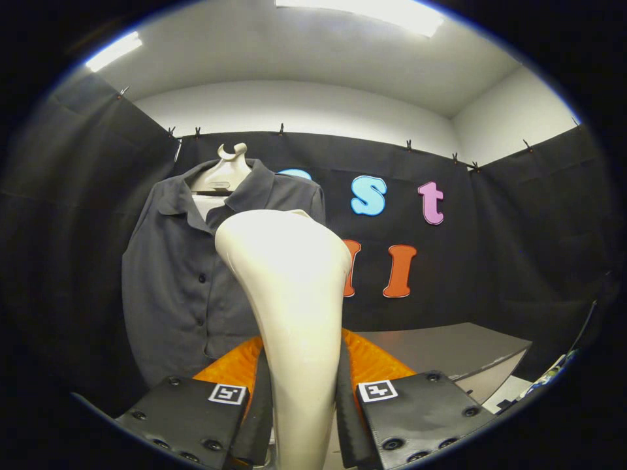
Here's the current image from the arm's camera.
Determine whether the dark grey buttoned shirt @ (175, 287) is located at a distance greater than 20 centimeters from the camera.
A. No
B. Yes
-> B.
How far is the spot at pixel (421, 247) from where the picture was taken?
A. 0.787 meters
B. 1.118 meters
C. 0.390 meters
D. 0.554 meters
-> B.
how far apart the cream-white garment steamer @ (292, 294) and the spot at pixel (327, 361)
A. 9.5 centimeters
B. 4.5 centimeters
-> B.
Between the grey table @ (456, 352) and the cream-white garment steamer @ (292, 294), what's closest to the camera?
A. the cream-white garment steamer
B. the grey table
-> A.
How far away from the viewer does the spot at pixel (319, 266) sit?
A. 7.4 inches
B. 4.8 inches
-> B.
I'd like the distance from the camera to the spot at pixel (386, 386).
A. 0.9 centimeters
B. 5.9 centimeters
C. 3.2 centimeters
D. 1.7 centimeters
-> B.
